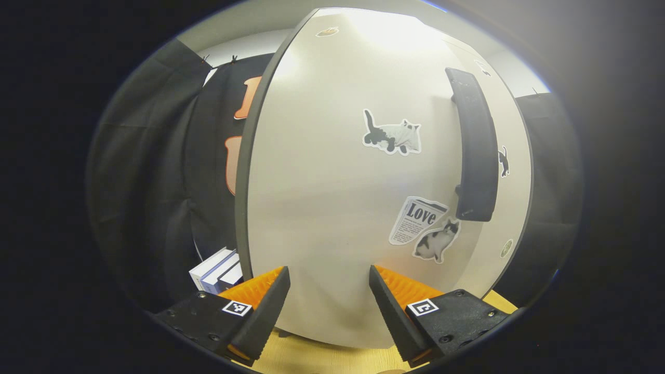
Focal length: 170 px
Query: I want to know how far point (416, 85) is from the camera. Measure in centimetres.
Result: 14.9
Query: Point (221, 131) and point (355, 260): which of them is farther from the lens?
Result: point (221, 131)
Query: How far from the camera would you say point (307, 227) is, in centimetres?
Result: 16.8
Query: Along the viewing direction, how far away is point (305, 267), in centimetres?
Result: 17.0
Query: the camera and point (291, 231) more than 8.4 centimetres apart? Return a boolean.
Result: true
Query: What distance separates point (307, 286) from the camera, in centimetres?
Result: 17.2
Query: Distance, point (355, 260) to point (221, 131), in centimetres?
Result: 81.1
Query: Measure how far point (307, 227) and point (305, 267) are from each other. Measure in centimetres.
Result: 5.7
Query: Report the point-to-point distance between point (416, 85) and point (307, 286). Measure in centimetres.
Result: 31.7
